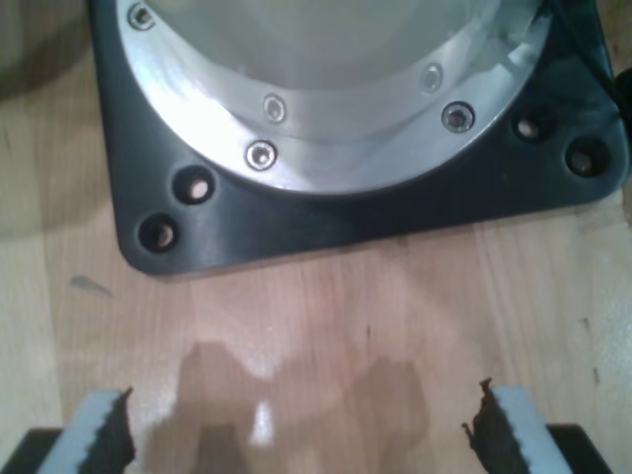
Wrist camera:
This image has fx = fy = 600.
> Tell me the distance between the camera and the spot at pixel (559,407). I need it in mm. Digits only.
165
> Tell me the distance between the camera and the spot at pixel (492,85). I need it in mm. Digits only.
161
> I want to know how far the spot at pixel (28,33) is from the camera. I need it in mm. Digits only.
192
